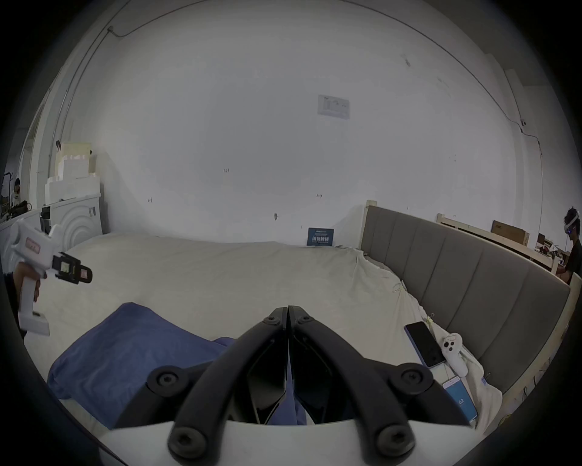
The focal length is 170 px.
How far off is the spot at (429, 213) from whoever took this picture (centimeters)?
The spot at (429, 213) sits about 118.0 cm away.

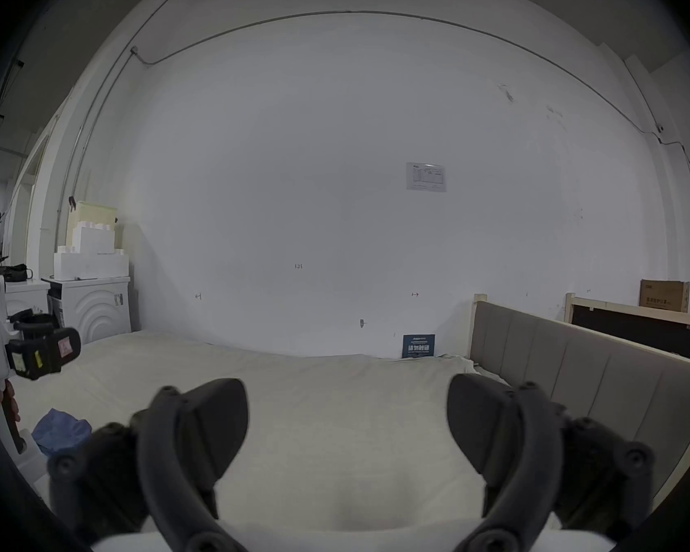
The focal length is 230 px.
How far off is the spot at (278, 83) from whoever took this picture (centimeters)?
The spot at (278, 83) sits about 116.1 cm away.

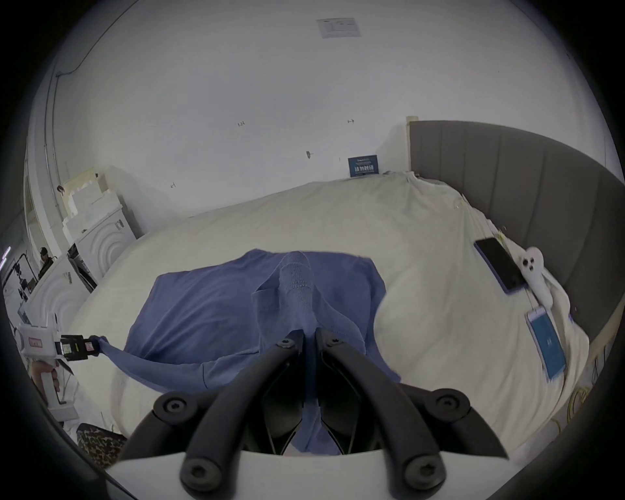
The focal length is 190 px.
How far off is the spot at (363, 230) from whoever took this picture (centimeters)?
The spot at (363, 230) sits about 49.5 cm away.

